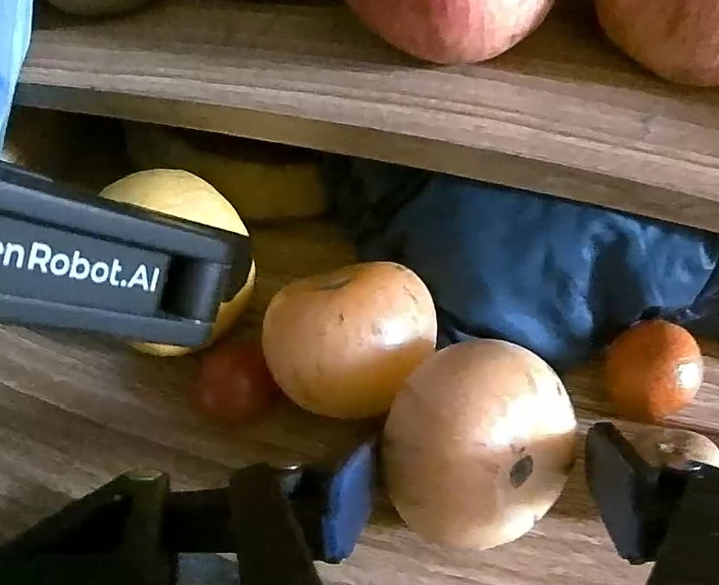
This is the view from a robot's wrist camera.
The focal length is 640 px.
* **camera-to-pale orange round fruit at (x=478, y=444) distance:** 13.9 cm
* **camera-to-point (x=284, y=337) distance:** 16.9 cm
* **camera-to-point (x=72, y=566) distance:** 6.6 cm
